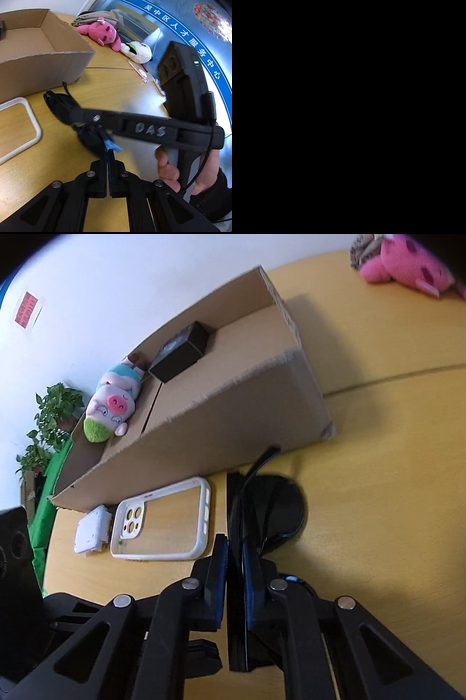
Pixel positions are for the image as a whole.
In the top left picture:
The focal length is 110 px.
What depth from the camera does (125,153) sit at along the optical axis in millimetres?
199

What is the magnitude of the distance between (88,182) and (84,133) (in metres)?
0.081

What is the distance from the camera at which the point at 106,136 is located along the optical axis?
14.3 cm

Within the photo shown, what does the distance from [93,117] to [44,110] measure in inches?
3.52

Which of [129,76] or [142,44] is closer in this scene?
[129,76]

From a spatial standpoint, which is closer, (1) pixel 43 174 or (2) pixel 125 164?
(1) pixel 43 174

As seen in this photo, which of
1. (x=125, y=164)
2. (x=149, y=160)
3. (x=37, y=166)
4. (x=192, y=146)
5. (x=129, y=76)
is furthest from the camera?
(x=129, y=76)

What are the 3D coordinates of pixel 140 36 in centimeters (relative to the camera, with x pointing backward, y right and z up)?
(-61.6, 18.5, 56.6)

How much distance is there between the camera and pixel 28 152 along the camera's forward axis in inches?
3.85

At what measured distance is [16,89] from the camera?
0.095 meters

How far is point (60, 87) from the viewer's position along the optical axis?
0.590ft

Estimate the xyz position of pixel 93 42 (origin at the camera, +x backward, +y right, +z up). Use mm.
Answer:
(-395, -88, 322)

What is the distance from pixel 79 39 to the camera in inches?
6.55

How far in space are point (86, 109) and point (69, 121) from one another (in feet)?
0.117

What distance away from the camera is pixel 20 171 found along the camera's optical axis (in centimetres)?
7.9

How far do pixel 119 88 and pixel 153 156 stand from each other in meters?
0.206

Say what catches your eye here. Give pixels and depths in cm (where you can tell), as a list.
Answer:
- cardboard box (39, 59): 8.7 cm
- beige cloth (114, 19)
- pink plush (103, 33): 36.9 cm
- pink pen (136, 71): 48.7 cm
- yellow table (110, 88): 27.6 cm
- white plush (139, 52): 50.0 cm

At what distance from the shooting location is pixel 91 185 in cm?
6.4
